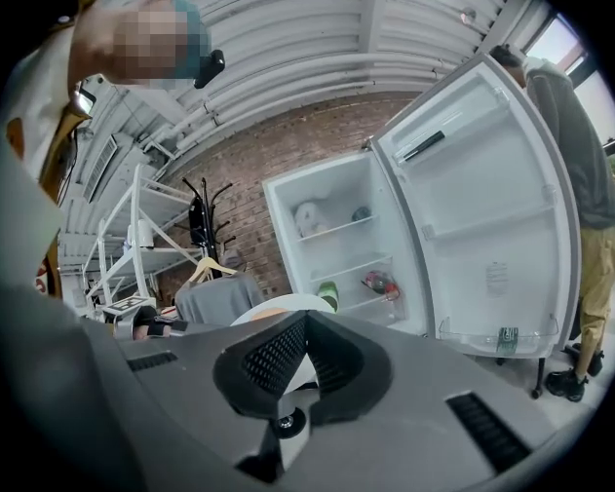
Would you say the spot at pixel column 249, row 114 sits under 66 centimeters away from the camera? Nope.
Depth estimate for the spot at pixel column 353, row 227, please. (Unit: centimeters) 93.0
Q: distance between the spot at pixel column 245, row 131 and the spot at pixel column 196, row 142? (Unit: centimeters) 49.0
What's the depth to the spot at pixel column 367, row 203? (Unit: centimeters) 71.5
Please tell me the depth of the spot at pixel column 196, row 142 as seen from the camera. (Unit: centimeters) 103.8
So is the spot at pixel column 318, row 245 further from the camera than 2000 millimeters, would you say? Nope.
